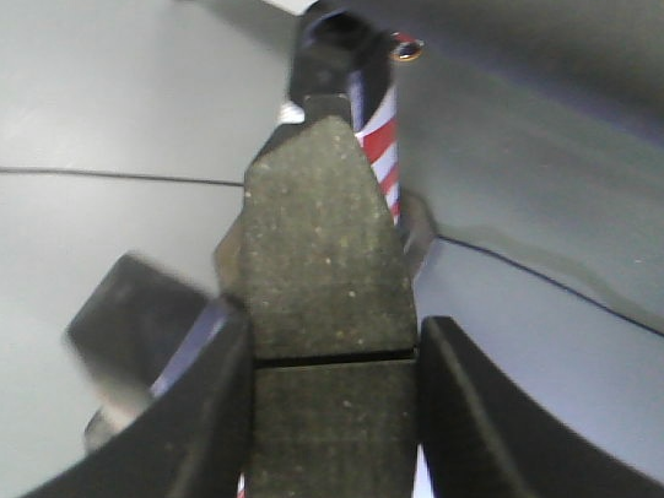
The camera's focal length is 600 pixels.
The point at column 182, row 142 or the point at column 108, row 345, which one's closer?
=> the point at column 108, row 345
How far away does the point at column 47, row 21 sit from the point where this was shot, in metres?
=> 1.41 meters
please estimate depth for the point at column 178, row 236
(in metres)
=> 1.19 meters
